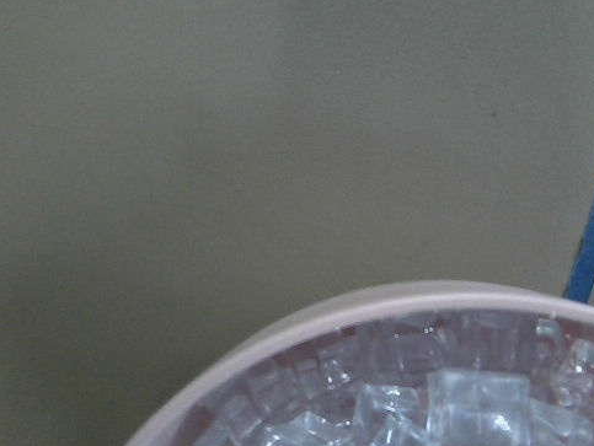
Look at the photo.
The ice seen at column 432, row 420 sits 6.4 inches from the camera.
Looking through the camera, the point at column 380, row 440 is about 6.6 inches away.
From the lens, the point at column 226, row 129 is about 8.4 inches away.
Ranking the point at column 177, row 223 and the point at column 588, row 339 by depth, the farther comes out as the point at column 177, row 223.
The depth at the point at column 94, row 100 is 8.5 inches.
